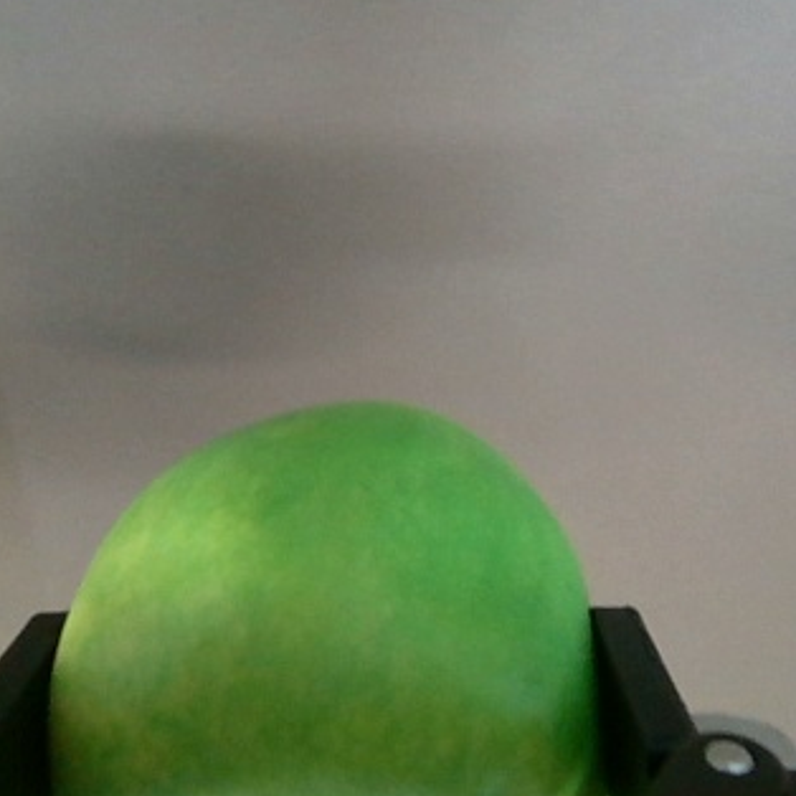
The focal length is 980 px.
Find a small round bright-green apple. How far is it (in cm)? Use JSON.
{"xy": [325, 667], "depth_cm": 11.8}
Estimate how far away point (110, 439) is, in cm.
38.9
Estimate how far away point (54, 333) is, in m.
0.368
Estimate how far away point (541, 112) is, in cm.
30.1
